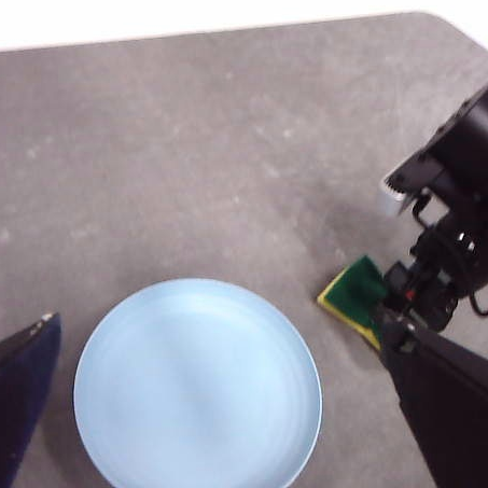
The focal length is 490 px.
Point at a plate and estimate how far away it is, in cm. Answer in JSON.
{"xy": [197, 388], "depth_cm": 8.9}
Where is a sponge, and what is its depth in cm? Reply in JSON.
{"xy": [353, 294], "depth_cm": 48.6}
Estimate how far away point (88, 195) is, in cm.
55.2
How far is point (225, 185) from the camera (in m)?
0.602
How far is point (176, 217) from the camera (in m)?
0.553
